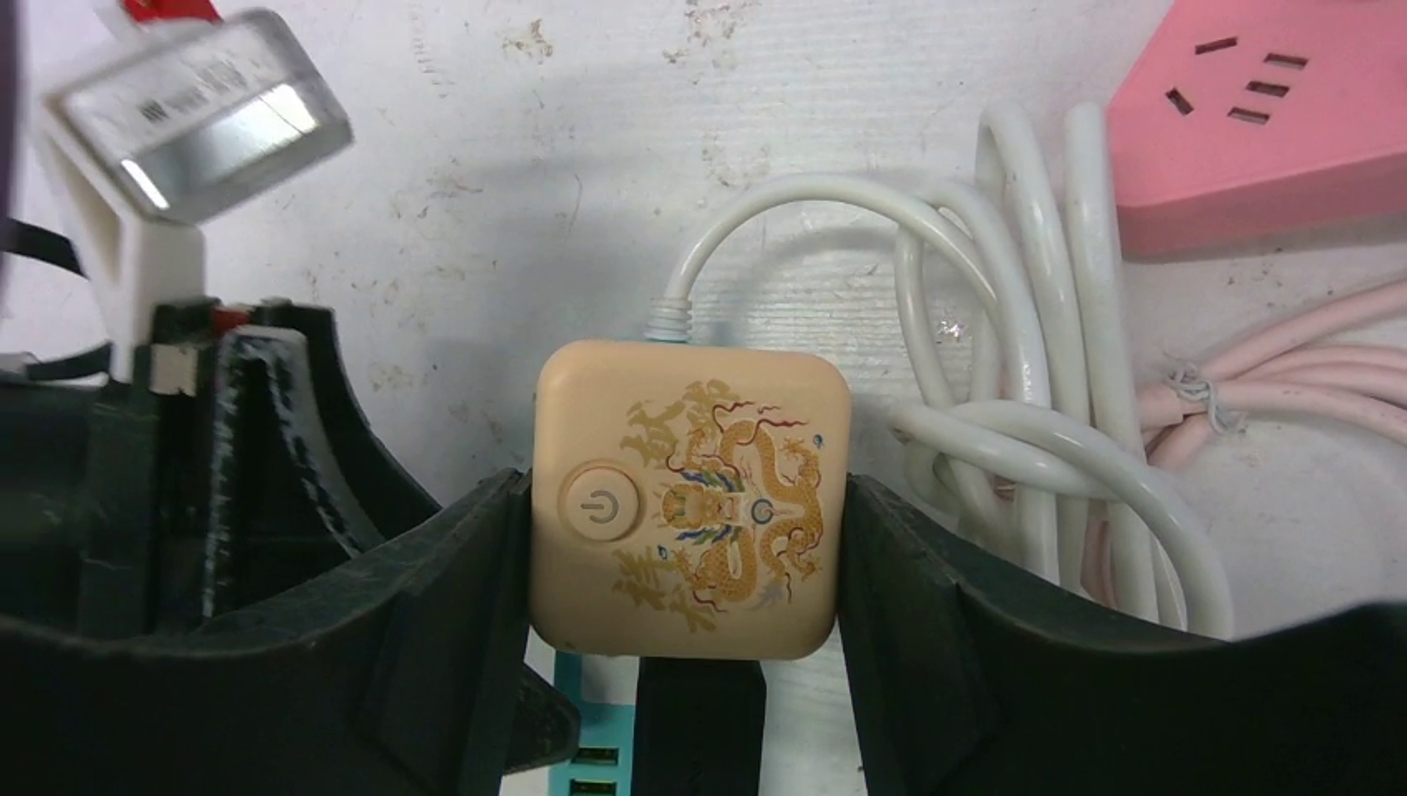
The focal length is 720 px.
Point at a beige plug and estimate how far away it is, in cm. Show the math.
Position in the image: (689, 498)
Endpoints: (678, 656), (696, 347)
Size in pixels = √((696 − 678)² + (656 − 347)²) = 310 px
Actual size ≈ 5.3 cm
Distance from the camera = focal length × actual size ÷ size in pixels = 720 × 5.3 ÷ 310 = 12.3 cm
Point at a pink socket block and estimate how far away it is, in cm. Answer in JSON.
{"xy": [1278, 116], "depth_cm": 15.1}
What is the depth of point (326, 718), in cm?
6.3
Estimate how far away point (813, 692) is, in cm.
21.7
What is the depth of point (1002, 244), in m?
0.149
